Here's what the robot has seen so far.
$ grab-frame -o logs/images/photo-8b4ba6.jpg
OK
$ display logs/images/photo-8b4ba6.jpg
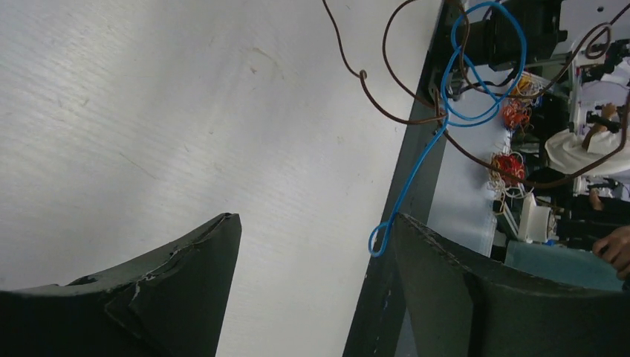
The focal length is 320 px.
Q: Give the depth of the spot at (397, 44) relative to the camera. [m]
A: Around 0.391 m
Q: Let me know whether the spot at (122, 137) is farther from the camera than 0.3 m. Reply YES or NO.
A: NO
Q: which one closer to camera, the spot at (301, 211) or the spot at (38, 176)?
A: The spot at (38, 176)
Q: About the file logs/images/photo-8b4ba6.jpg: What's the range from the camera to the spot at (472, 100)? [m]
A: Around 0.623 m
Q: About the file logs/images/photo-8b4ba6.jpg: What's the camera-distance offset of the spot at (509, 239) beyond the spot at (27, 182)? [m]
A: Around 0.836 m
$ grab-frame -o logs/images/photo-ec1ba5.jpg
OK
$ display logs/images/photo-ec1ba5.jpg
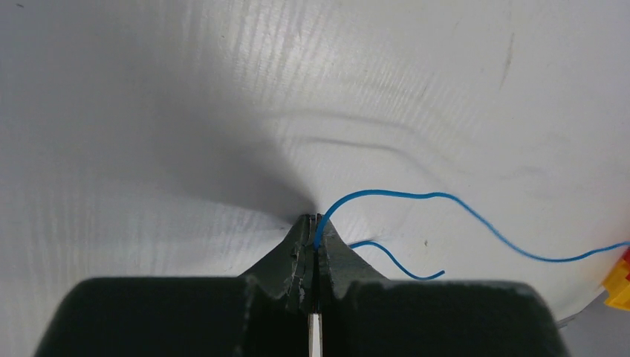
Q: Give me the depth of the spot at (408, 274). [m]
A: Around 0.223 m
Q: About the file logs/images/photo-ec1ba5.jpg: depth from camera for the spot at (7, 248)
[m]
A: Around 0.101 m
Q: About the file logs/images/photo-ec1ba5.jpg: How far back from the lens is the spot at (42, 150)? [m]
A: Around 0.089 m
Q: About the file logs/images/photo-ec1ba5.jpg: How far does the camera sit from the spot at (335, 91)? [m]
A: Around 0.115 m
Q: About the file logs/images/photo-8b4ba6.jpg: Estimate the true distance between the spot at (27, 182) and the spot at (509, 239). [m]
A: Around 1.115 m
